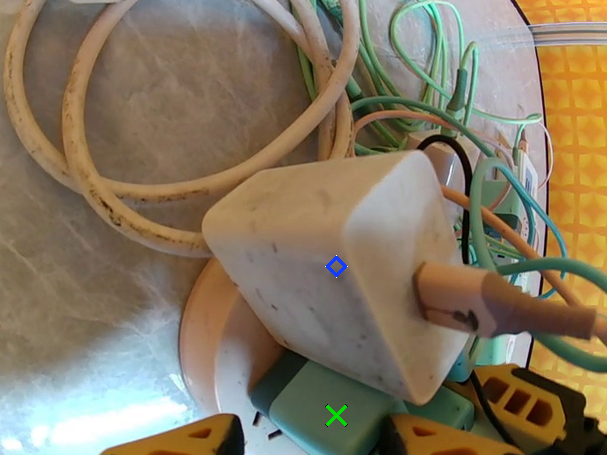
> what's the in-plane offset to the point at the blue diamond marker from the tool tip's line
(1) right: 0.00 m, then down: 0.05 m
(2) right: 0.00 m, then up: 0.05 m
(2)
